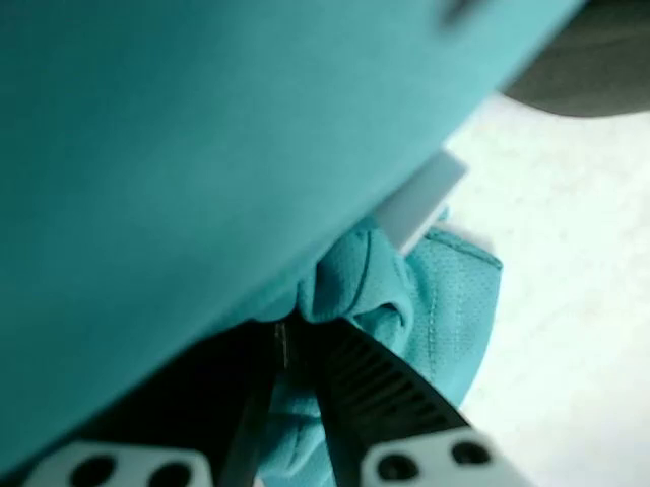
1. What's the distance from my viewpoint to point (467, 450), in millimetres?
Approximately 79 mm.
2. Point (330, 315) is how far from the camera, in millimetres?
Approximately 111 mm.
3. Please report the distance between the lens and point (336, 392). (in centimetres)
Approximately 9 cm.
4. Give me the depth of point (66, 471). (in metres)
Approximately 0.07 m.
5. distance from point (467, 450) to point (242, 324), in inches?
Approximately 2 in.
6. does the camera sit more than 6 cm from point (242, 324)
Yes.
